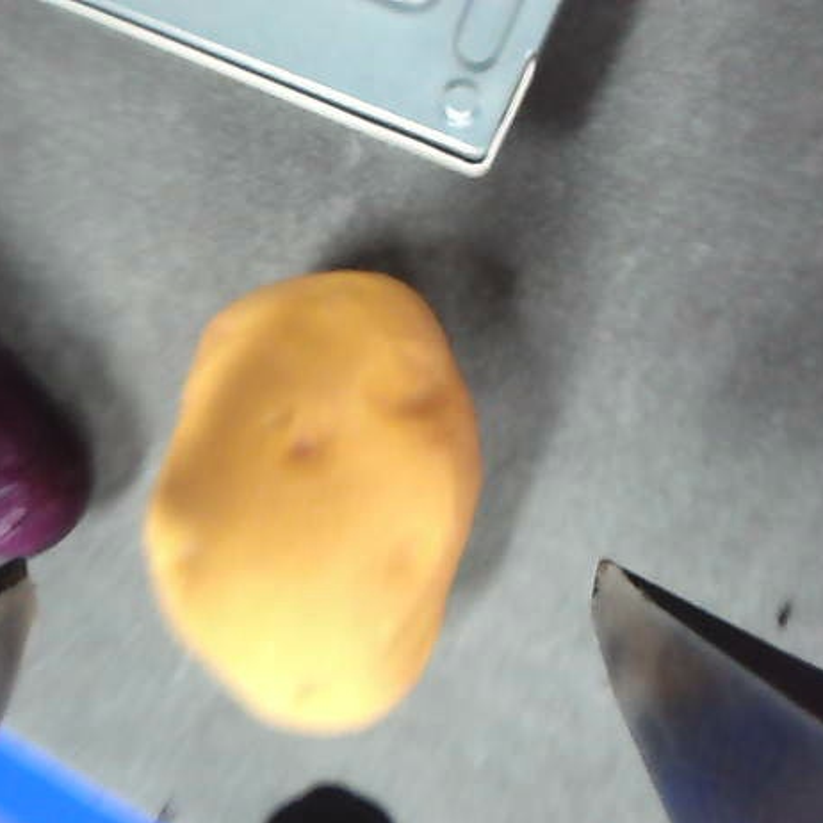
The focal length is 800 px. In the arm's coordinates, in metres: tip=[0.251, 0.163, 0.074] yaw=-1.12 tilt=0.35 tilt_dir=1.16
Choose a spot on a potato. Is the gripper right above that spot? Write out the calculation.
Potato: at (317, 494)
Spot straight below the gripper: (324, 570)
Error right in the image ≈ -0.002 m
Error up in the image ≈ 0.013 m
Image right, in the arm's axes = (cos(yaw), sin(yaw)) = (cos(-1.12), sin(-1.12)) = (0.436, -0.900)
Image up, in the arm's axes = (-sin(yaw), cos(yaw)) = (0.900, 0.436)
Move = error right × image right + error up × image up = -0.002 × (0.436, -0.900) + 0.013 × (0.900, 0.436) = (0.011, 0.007) m
Target = tip + move = (0.251, 0.163) + (0.011, 0.007) = (0.262, 0.170) m
Length of the move = √(0.011² + 0.007²) = 0.013 m
Lined up (within 0.02 m)? 0.013 < 0.02, so yes
